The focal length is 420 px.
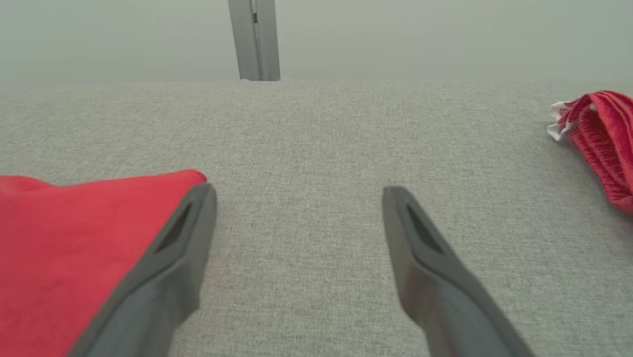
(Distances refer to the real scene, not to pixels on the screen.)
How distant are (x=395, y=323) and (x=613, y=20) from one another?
69.5 cm

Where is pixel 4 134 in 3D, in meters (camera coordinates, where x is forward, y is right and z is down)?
(0.355, -0.282, -0.040)

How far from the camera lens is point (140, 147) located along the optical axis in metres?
0.323

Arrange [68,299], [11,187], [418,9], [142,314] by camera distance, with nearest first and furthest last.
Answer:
[142,314] → [68,299] → [11,187] → [418,9]

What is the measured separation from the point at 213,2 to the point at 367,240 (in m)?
0.577

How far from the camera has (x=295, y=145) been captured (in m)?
0.318

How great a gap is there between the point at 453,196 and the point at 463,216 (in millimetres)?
18

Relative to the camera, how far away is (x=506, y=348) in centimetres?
6.9

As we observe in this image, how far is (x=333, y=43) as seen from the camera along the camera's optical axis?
70.5 centimetres

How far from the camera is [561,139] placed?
31.4 cm

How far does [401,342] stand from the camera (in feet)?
0.640

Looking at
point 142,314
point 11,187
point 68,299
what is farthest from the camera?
point 11,187

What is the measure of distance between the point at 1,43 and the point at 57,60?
0.112 metres

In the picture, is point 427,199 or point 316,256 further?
point 427,199

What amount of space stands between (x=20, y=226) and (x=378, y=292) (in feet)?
0.589

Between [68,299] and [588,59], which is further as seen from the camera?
[588,59]

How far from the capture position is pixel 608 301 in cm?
21.2

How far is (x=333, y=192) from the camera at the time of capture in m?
0.272

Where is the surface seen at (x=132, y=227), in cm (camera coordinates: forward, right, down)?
(20.4, -9.1, 2.5)

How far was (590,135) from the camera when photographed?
0.929 feet

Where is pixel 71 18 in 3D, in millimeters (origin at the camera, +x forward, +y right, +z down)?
(699, -432, -284)

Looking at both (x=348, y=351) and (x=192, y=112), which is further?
(x=192, y=112)

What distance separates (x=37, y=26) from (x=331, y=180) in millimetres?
724
